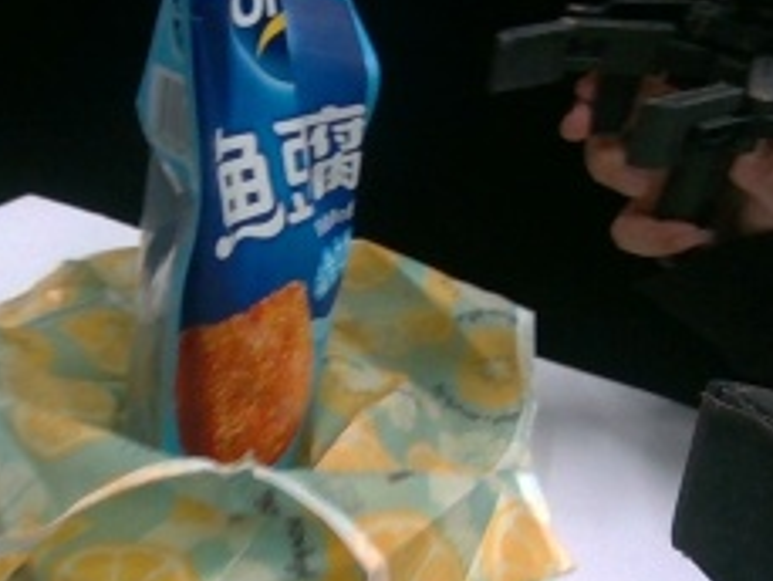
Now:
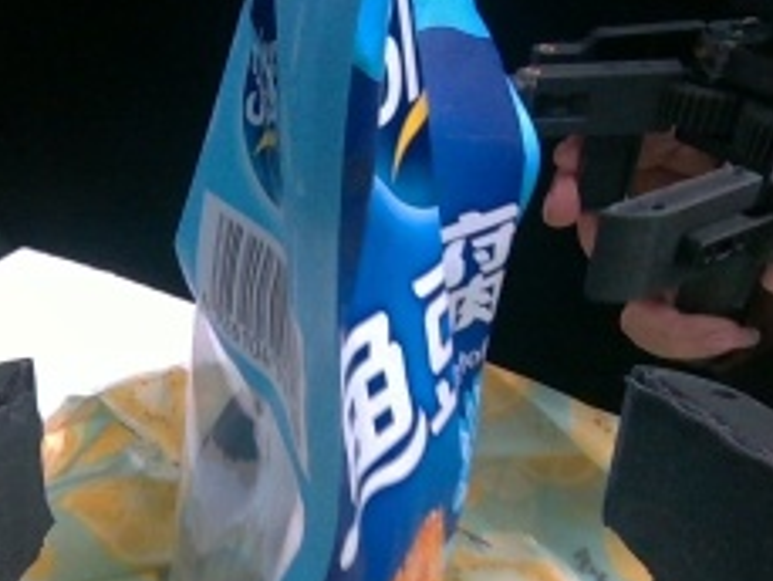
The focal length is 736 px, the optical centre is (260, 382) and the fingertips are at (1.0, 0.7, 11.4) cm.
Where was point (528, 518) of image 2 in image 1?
[404, 365]
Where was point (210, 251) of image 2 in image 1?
[155, 98]
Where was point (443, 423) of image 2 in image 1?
[300, 220]
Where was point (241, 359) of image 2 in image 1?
[171, 159]
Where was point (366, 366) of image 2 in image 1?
[239, 161]
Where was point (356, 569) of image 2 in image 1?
[230, 269]
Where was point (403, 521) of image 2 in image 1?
[269, 270]
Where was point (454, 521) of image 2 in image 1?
[319, 305]
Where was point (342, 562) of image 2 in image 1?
[217, 253]
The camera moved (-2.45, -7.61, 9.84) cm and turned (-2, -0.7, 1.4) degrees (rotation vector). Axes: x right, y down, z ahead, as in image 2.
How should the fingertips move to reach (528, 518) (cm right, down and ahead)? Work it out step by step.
Same point in image 1: (404, 365)
Lens distortion: small
With the camera's turn undone = (404, 365) rotated by (2, 0.7, -1.4) degrees = (413, 336)
Disparity in y = 336 - 518 = -182 px
Pixels from centre = 336 - 382 = -46 px
Depth = (focal length × move down - pixels from centre × move ahead) / disparity = (736 × (-7.61) - (-46) × 9.84) / (-182) = (-5600.96 - (-452.64)) / (-182) = -5148.32 / (-182) = 28.3 cm
Right of the camera = (x - centre x) × depth / focal length = (528 - 260) × 28.3 / 736 = 10.3 cm
Down from the camera = (y - centre y) × depth / focal length = (518 - 382) × 28.3 / 736 = 5.2 cm
Offset = (right, down, depth) - fingertips = (10.3, 5.2, 28.3) - (1.0, 0.7, 11.4) = (9.3, 4.5, 16.9) cm
Between the fingers? no
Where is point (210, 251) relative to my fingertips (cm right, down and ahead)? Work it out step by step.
Same point in image 1: (155, 98)
Lens distortion: small
With the camera's turn undone = (155, 98) rotated by (2, 0.7, -1.4) degrees = (155, 71)
Disparity in y = 71 - 251 = -180 px
Pixels from centre = 71 - 382 = -311 px
Depth = (focal length × move down - pixels from centre × move ahead) / disparity = (736 × (-7.61) - (-311) × 9.84) / (-180) = (-5600.96 - (-3060.24)) / (-180) = -2540.72 / (-180) = 14.1 cm
Right of the camera = (x - centre x) × depth / focal length = (210 - 260) × 14.1 / 736 = -1.0 cm
Down from the camera = (y - centre y) × depth / focal length = (251 - 382) × 14.1 / 736 = -2.5 cm
Offset = (right, down, depth) - fingertips = (-1.0, -2.5, 14.1) - (1.0, 0.7, 11.4) = (-2.0, -3.2, 2.7) cm
Between the fingers? no
